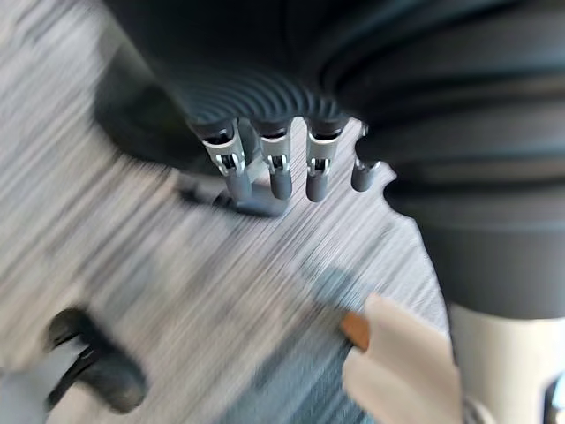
Guess how far the spot at pixel (272, 68) is from the lens. ~6.9 cm.
Guess how far the spot at pixel (426, 227) is from the lens. ~6.5 cm.
Guess how far the spot at pixel (138, 383) is from the lens. ~43.3 cm.
Guess how far the spot at pixel (485, 378) is from the lens. ~7.3 cm.
Guess how far the spot at pixel (133, 371) is from the lens. ~43.5 cm.
Guess how far the spot at pixel (291, 112) is from the lens. ~8.7 cm.
